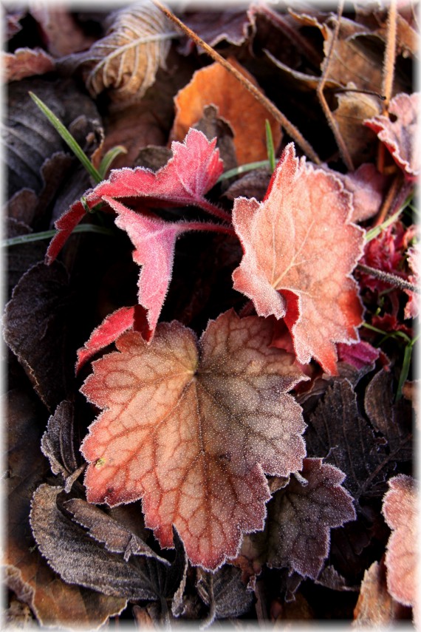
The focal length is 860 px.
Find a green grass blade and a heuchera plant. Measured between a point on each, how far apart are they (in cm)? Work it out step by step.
Green grass blade: pixel (67, 138), depth ~ 28.2 cm
Heuchera plant: pixel (228, 372), depth ~ 26.0 cm
Difference across the image ~ 9.2 cm
Depth difference = 28.2 - 26.0 = 2.2 cm
Total distance = sqrt(difference across the image**2 + depth difference**2) = sqrt(9.2**2 + 2.2**2) = 9.5 cm
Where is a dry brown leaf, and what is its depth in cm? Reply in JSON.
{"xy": [227, 110], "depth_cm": 31.7}
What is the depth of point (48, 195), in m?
0.308
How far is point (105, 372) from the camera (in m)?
0.252
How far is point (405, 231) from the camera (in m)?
0.294
